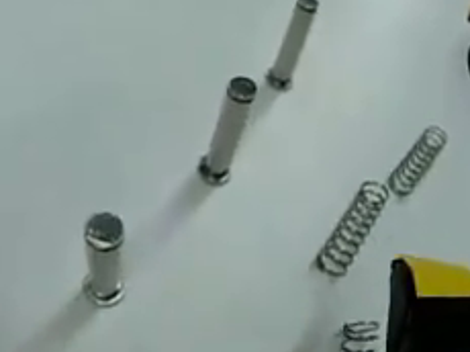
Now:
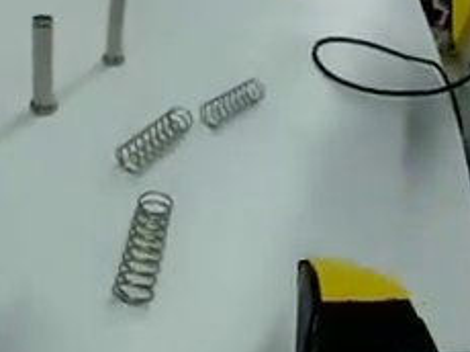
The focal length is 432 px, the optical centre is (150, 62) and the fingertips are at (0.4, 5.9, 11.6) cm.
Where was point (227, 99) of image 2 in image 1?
[413, 159]
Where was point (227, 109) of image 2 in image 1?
[414, 171]
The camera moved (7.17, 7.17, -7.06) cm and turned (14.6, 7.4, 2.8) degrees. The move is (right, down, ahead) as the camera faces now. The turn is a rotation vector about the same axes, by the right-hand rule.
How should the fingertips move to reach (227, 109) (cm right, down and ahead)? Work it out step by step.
Same point in image 1: (414, 171)
Lens distortion: too large to triangulate
Depth by eye ≈ 25.7 cm
Right of the camera = (x - centre x) * depth / focal length = (227 - 150) * 25.7 / 432 = 4.6 cm
Down from the camera = (y - centre y) * depth / focal length = (109 - 62) * 25.7 / 432 = 2.8 cm
Offset = (right, down, depth) - fingertips = (4.6, 2.8, 25.7) - (0.4, 5.9, 11.6) = (4.2, -3.1, 14.1) cm
Would closing now pinch that exact spot? no
